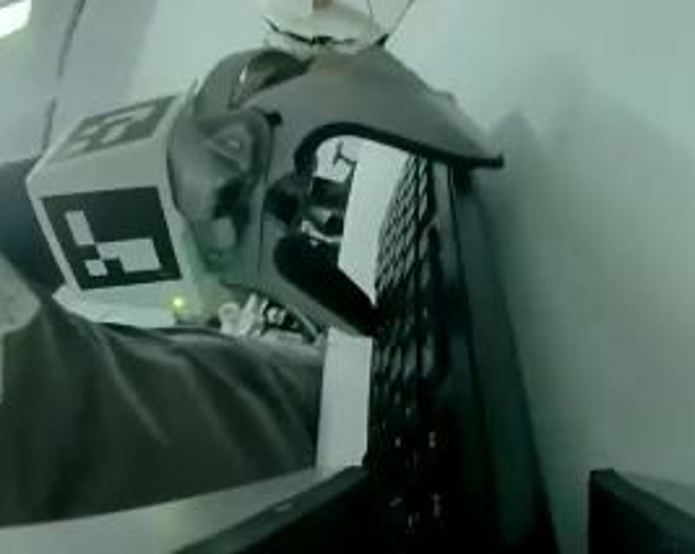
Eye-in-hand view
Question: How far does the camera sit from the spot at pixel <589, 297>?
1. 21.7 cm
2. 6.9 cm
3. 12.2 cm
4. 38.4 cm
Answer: 3.

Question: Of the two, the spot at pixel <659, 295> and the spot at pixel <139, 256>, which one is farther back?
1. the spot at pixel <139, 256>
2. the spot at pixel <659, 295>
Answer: 1.

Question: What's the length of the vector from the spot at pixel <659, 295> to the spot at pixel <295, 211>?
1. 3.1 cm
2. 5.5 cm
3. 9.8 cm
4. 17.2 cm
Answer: 4.

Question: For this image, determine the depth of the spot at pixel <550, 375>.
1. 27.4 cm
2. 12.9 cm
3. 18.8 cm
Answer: 2.

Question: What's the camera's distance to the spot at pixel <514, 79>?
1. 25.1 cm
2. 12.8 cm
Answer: 1.

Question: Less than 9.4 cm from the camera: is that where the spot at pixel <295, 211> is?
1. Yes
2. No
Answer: 2.

